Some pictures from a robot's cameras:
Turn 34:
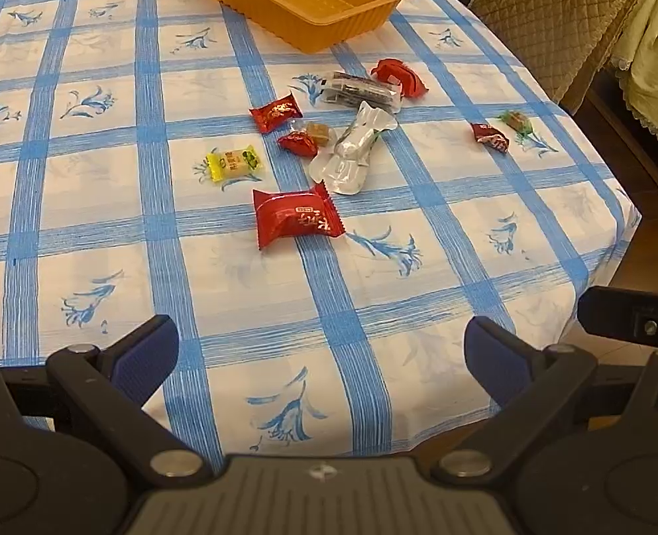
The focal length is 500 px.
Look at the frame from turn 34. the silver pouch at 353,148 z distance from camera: 17.3 inches
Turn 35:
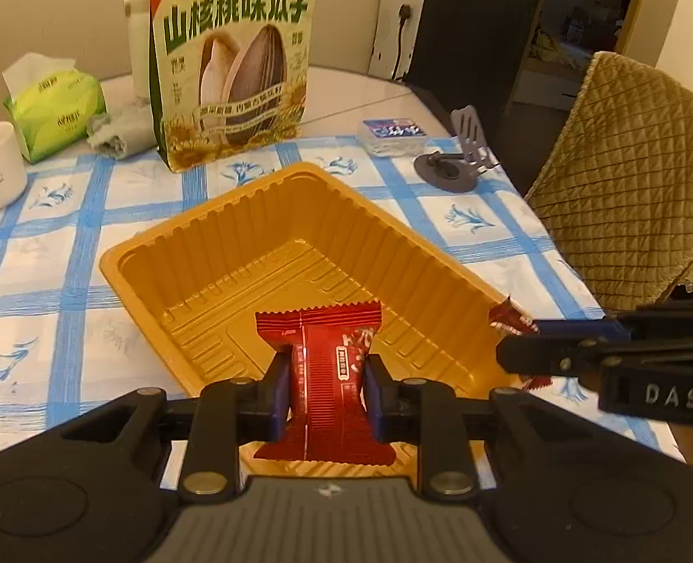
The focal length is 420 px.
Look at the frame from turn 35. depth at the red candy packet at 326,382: 5.4 inches
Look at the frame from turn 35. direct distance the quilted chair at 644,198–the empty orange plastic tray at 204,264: 30.7 inches
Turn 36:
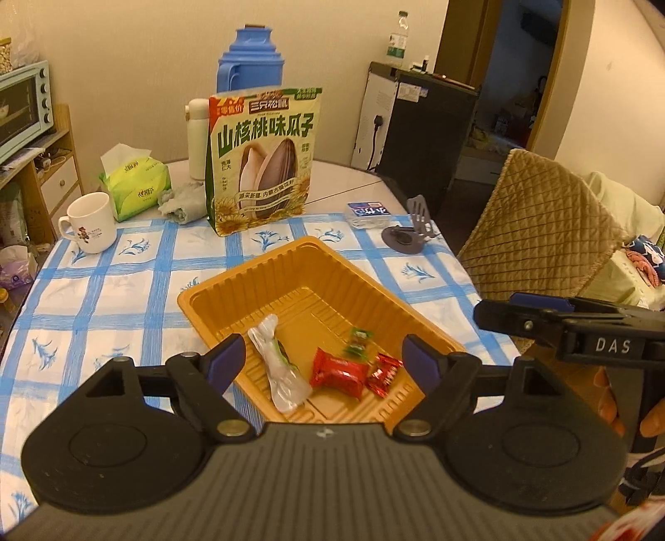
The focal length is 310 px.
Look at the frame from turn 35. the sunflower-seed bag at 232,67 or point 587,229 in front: The sunflower-seed bag at 232,67
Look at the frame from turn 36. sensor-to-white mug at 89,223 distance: 15.5 inches
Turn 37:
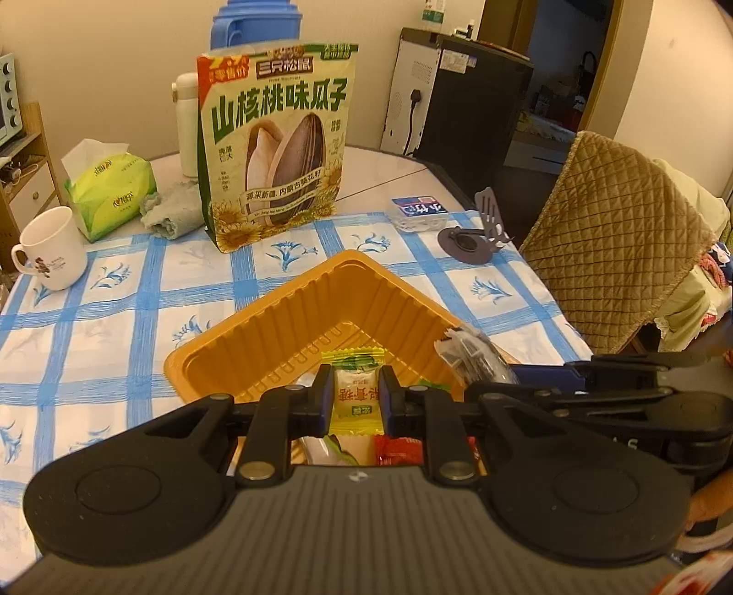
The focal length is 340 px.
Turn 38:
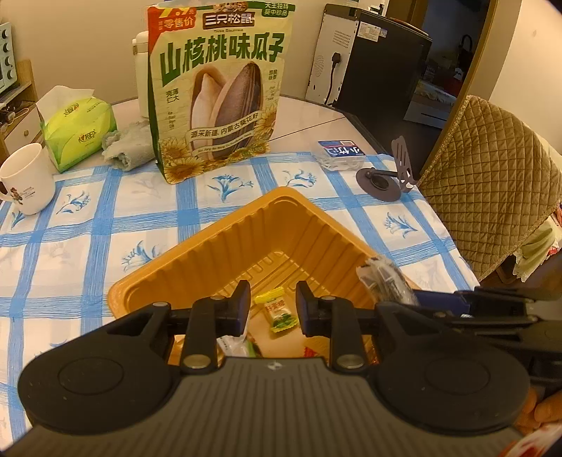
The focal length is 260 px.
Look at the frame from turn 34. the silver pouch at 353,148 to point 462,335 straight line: 7.6 inches
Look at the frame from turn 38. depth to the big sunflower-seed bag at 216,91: 11.7 inches
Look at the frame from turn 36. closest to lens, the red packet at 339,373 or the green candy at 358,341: The red packet
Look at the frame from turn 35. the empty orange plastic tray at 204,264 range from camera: 13.3 inches
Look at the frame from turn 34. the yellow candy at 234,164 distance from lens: 16.4 inches
